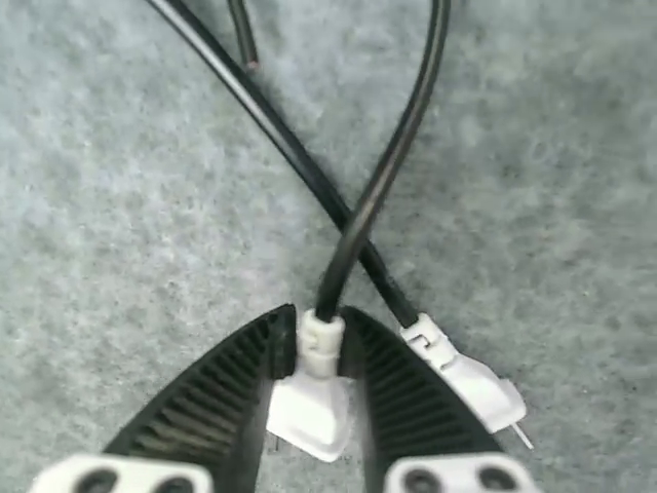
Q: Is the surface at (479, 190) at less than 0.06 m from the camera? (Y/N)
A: N.
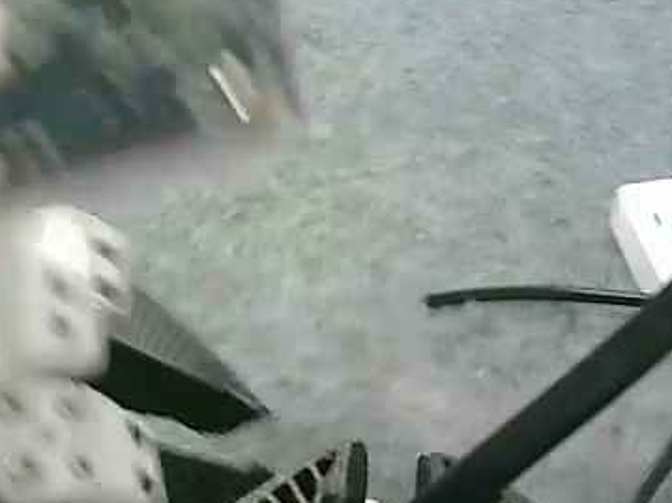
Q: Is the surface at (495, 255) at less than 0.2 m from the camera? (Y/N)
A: N.
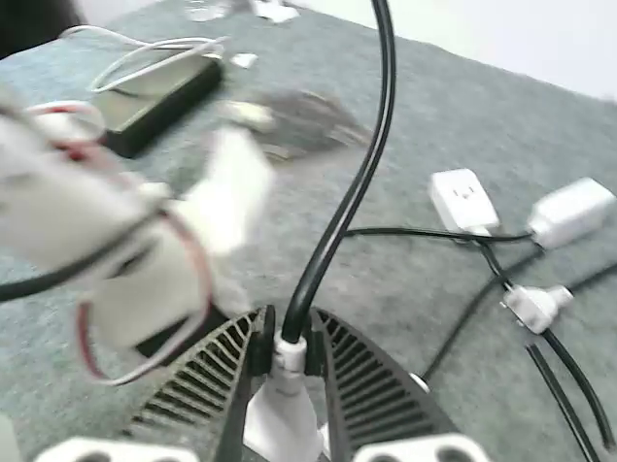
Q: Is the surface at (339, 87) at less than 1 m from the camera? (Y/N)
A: Y.
